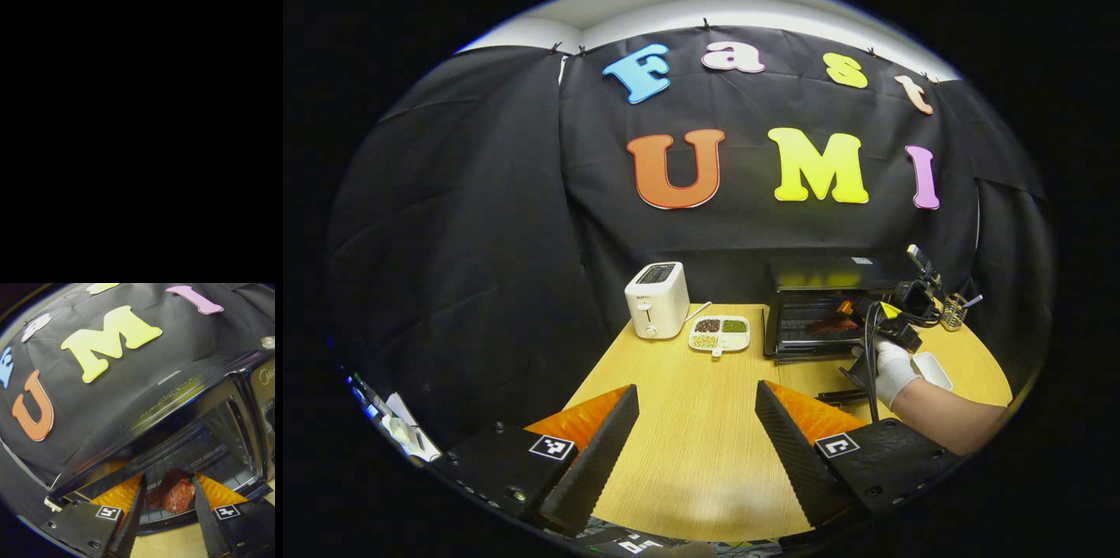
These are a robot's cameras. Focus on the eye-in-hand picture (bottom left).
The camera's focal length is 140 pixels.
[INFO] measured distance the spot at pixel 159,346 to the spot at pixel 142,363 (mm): 97
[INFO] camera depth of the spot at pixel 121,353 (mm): 429
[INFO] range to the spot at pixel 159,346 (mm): 406
